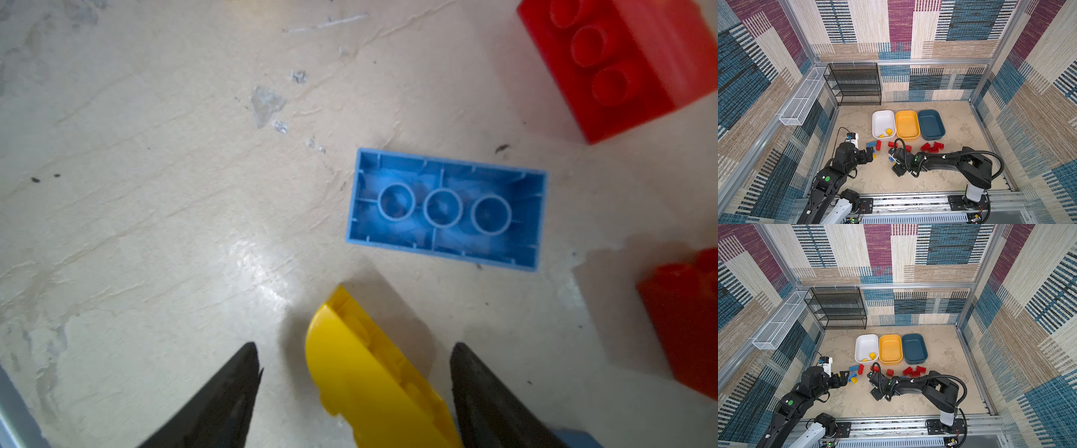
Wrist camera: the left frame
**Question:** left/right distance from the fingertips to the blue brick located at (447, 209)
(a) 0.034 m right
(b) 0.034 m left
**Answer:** (a) 0.034 m right

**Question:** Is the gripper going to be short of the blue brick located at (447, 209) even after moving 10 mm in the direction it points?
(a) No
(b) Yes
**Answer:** (b) Yes

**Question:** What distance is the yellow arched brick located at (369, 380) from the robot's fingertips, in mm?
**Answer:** 15 mm

